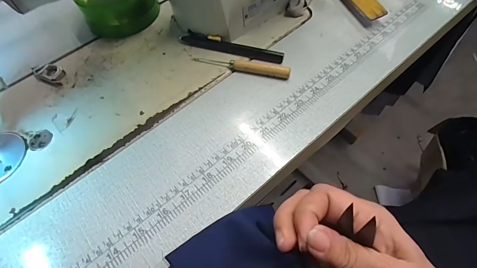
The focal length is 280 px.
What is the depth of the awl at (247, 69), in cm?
33.5
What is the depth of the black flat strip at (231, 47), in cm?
35.2
